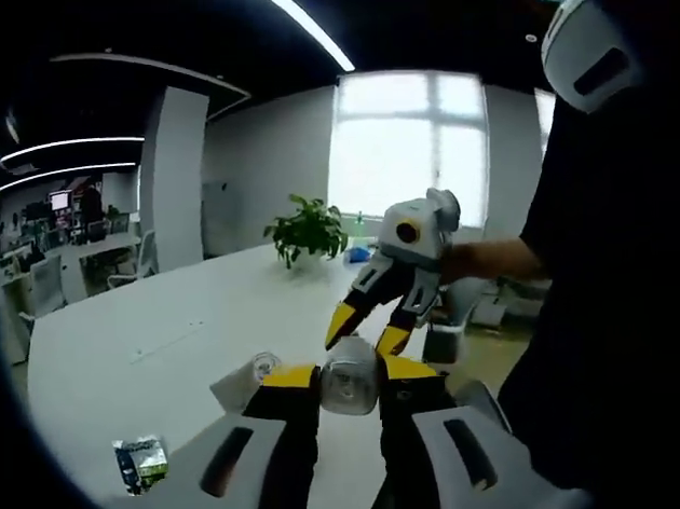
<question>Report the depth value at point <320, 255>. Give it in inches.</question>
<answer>About 43.9 in</answer>
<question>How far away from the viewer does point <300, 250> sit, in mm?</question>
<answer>About 1057 mm</answer>
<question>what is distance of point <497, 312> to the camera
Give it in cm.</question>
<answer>About 184.5 cm</answer>
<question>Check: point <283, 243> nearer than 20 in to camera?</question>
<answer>No</answer>
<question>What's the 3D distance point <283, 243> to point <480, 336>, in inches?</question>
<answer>About 77.8 in</answer>
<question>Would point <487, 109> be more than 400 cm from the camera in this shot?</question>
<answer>No</answer>
